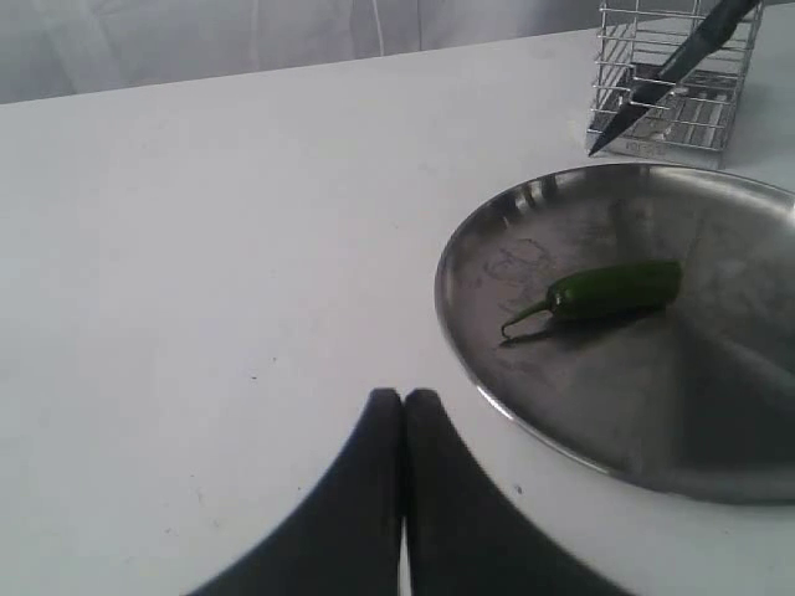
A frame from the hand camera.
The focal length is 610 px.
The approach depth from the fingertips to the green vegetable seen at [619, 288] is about 20.3 centimeters.
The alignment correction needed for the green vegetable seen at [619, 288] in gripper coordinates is 11.8 centimeters to the right and 5.2 centimeters down.
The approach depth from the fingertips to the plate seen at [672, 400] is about 14.8 centimeters.
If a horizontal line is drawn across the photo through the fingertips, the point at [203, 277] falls above it.
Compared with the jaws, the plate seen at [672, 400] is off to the right.
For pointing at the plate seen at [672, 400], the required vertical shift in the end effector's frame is down.
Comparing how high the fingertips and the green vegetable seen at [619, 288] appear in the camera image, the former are lower.
